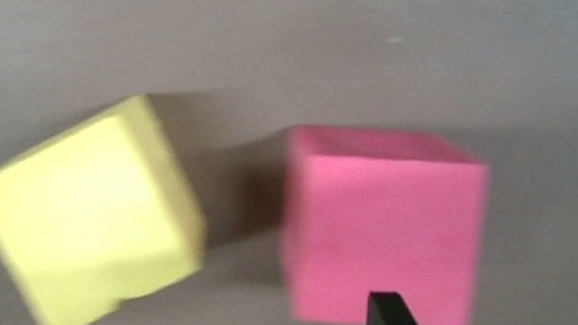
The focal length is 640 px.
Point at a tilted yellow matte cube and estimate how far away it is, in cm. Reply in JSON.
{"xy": [90, 218], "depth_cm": 22.2}
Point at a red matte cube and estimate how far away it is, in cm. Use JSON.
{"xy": [386, 224], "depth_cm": 21.7}
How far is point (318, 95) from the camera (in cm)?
27.4
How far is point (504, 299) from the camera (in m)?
0.28
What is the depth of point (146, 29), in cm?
27.4
